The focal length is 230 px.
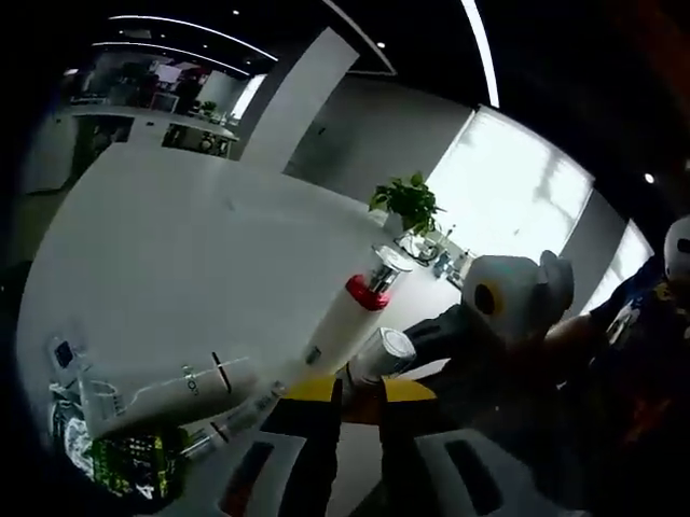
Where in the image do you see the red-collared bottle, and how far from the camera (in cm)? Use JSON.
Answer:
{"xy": [350, 323], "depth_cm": 20.8}

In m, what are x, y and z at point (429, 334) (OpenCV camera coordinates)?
(0.063, 0.054, 0.184)

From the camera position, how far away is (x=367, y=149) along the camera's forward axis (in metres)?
2.608

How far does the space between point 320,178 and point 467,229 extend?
2.031m

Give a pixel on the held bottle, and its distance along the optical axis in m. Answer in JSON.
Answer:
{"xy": [380, 353], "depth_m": 0.133}

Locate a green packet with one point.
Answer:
(129,465)

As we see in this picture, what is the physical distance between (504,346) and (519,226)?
2540 millimetres

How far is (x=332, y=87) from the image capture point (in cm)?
212.3

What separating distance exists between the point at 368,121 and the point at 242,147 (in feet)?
5.399

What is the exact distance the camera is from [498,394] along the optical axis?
0.419ft

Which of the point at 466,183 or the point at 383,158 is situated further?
the point at 383,158

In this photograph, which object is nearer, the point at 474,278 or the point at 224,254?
the point at 474,278

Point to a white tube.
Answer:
(161, 393)

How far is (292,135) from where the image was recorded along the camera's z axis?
2.333 meters

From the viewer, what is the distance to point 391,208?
116.6cm

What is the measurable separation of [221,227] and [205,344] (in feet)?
0.917

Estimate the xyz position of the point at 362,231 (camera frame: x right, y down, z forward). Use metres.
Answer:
(0.029, -0.174, 0.957)

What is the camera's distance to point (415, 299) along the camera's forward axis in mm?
628

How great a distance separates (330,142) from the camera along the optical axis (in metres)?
2.837

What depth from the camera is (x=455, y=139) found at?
2.109 m

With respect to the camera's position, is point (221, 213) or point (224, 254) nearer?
point (224, 254)
